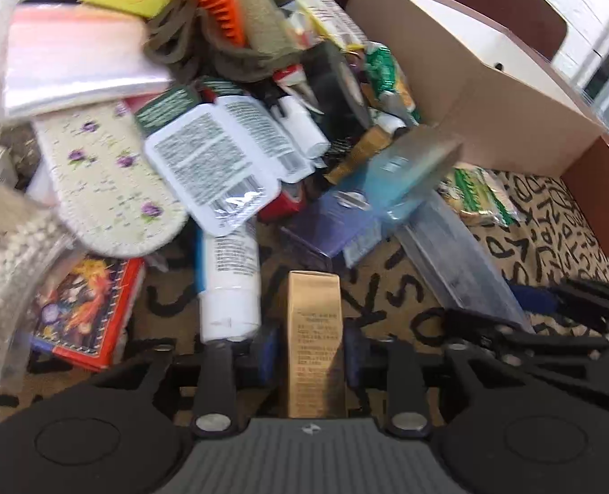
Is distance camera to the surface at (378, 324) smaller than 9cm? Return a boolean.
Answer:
false
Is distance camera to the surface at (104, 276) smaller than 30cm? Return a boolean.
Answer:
true
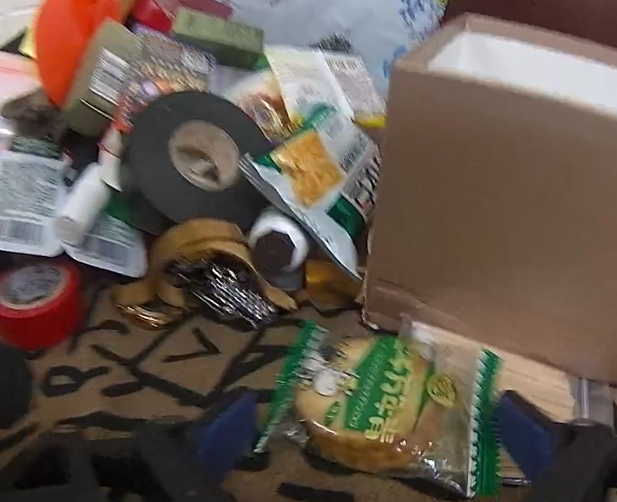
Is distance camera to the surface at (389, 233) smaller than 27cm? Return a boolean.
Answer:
true
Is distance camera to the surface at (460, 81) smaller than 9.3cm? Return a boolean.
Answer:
false
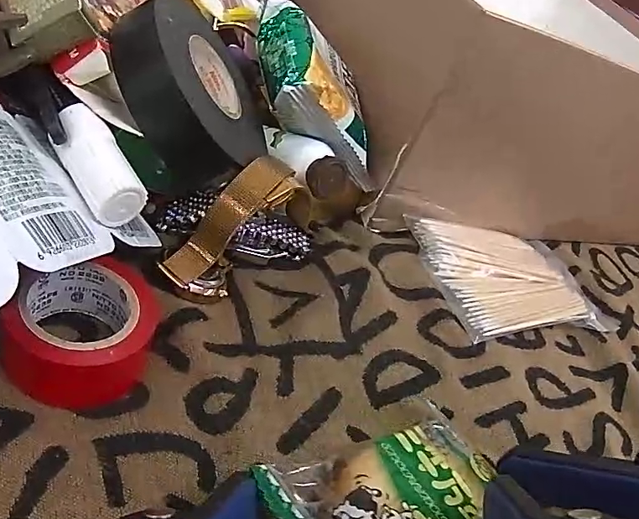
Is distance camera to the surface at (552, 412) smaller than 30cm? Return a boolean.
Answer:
true
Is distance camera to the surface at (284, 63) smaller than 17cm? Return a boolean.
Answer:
false
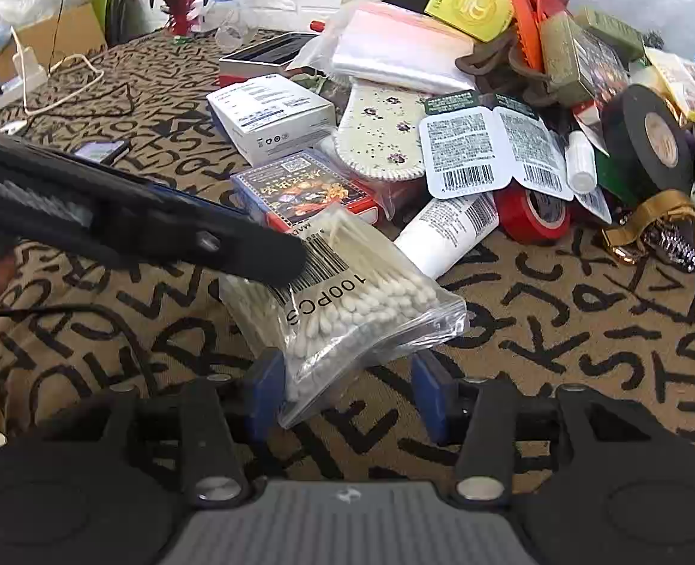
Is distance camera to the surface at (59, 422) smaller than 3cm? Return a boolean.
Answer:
false
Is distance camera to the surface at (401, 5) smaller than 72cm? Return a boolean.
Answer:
true
